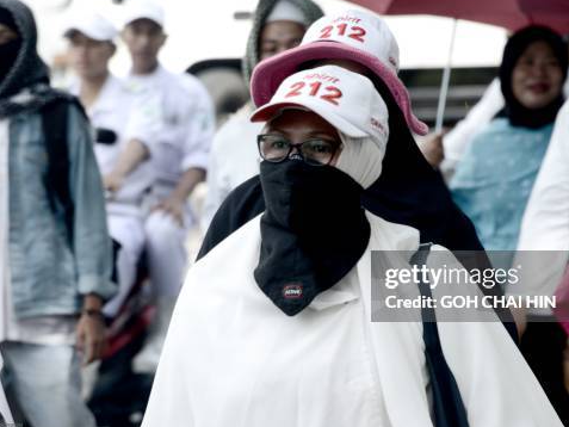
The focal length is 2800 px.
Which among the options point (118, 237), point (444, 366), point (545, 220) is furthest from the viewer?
point (118, 237)

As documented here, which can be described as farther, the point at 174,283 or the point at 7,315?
the point at 174,283

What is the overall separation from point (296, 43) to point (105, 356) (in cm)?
365

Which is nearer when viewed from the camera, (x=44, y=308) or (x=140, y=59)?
(x=44, y=308)

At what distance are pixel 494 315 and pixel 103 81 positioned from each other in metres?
8.61

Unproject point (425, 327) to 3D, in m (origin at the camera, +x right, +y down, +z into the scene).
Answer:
(0.33, 0.27, 6.53)

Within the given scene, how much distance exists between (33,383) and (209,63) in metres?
9.06

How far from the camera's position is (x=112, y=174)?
47.0 ft

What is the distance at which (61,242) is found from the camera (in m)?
11.3

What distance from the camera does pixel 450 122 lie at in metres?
19.6

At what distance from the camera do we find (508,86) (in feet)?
41.8

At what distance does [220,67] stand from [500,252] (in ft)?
27.0

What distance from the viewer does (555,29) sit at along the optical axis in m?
13.8

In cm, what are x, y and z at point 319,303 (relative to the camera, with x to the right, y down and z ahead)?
(8, 21, 653)

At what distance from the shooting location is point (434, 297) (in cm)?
658

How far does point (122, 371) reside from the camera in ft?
48.0

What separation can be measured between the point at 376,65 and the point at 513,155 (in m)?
4.31

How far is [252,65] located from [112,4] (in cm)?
804

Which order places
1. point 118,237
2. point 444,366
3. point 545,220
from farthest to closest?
point 118,237 → point 545,220 → point 444,366

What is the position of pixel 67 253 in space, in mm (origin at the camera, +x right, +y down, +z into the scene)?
(-879, 162, 11343)

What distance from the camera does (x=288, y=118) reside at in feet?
22.2

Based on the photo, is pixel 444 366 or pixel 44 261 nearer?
pixel 444 366

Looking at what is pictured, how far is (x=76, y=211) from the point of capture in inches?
447
